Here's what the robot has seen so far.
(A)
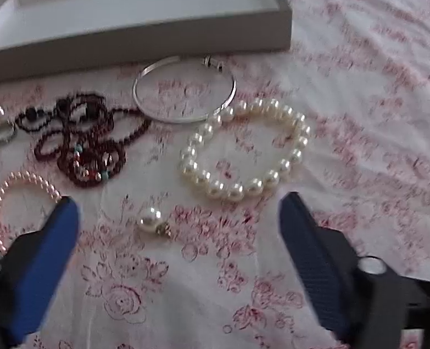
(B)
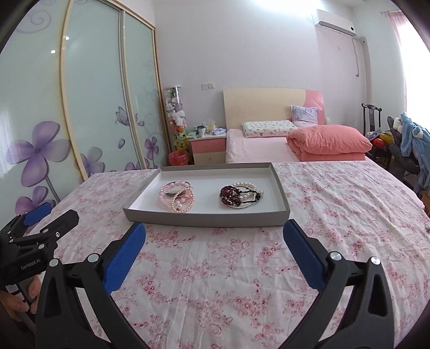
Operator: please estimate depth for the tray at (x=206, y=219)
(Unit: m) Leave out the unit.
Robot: 0.277
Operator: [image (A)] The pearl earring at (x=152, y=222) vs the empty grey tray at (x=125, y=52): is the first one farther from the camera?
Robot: Nope
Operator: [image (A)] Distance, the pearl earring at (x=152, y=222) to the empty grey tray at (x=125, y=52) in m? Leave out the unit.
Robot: 0.146
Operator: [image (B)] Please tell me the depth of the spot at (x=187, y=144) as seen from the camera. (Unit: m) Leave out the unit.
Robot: 2.219
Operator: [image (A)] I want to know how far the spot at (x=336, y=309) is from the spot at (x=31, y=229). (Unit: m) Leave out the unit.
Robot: 0.151
